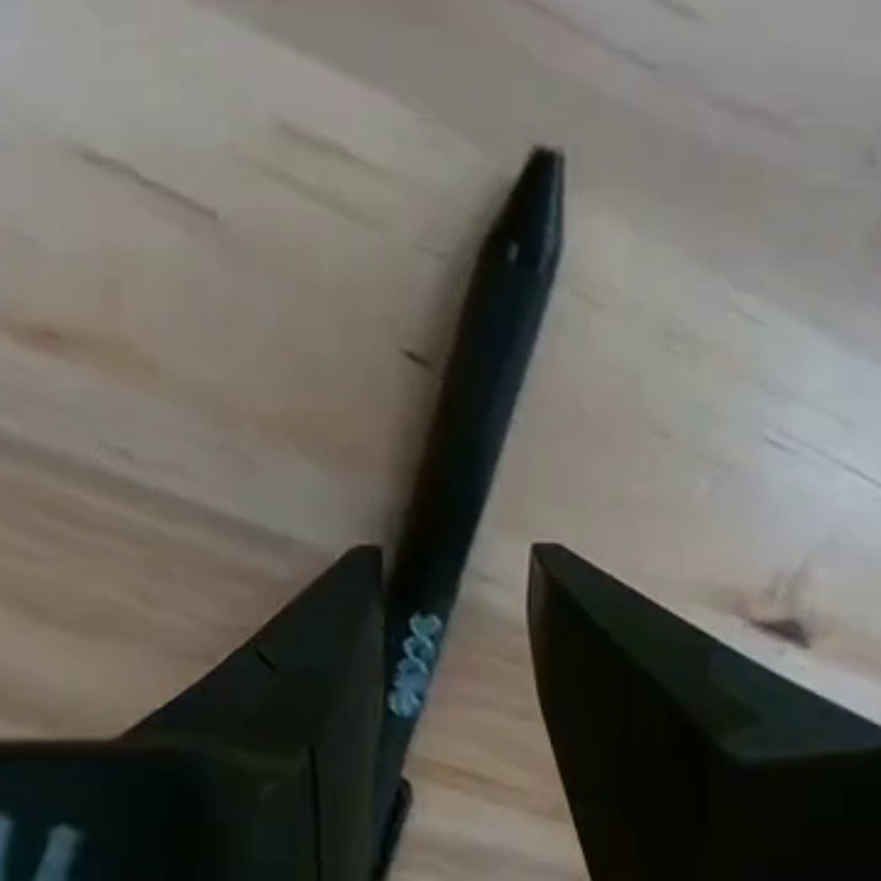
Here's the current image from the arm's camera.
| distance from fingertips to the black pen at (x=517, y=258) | 0.04 meters |
